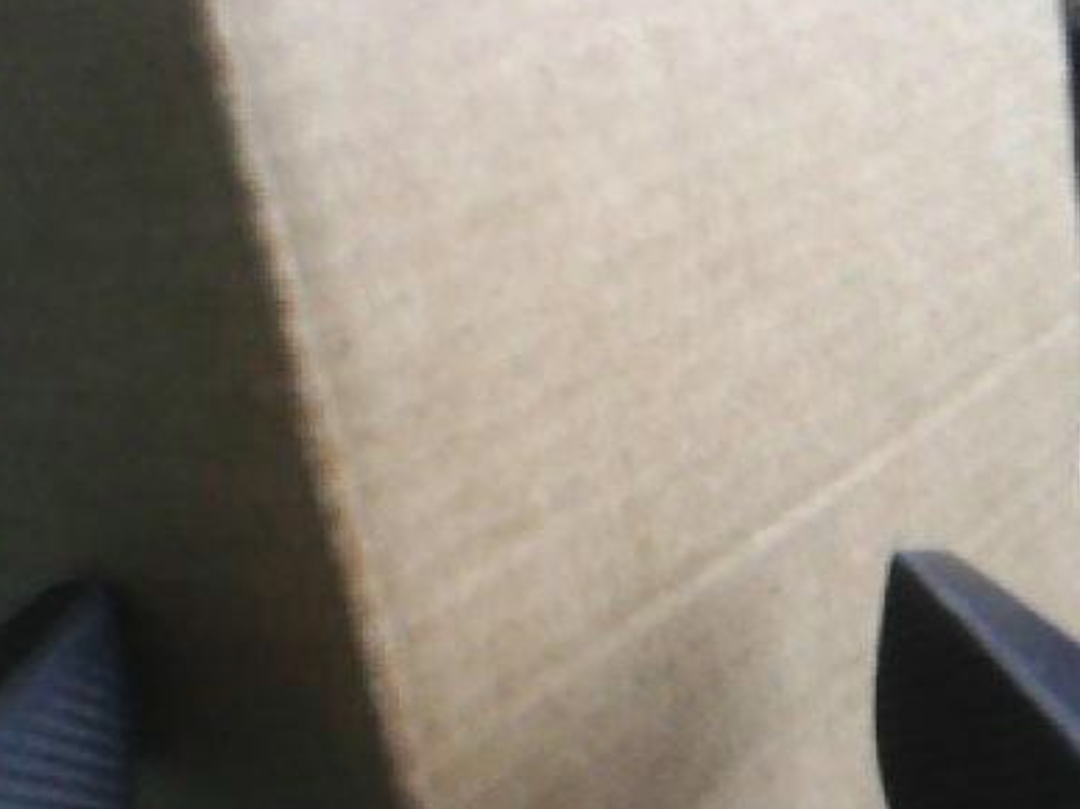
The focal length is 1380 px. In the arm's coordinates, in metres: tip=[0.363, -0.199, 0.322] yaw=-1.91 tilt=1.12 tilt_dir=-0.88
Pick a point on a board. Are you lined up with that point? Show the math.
Board: at (528, 263)
Going straight down, the gripper lands at: (506, 667)
Offset right in the picture ≈ -0.014 m
Offset up in the picture ≈ 0.028 m
Picture right, in the arm's axes = (cos(yaw), sin(yaw)) = (cos(-1.91), sin(-1.91)) = (-0.333, -0.943)
Picture up, in the arm's axes = (-sin(yaw), cos(yaw)) = (0.943, -0.333)
Move = offset right * picture right + offset up * picture up = -0.014 * (-0.333, -0.943) + 0.028 * (0.943, -0.333) = (0.031, 0.004) m
Target = tip + move = (0.363, -0.199) + (0.031, 0.004) = (0.394, -0.195) m
Length of the move = sqrt(0.031^2 + 0.004^2) = 0.031 m
Lined up (within 0.02 m)? 0.031 >= 0.02, so no
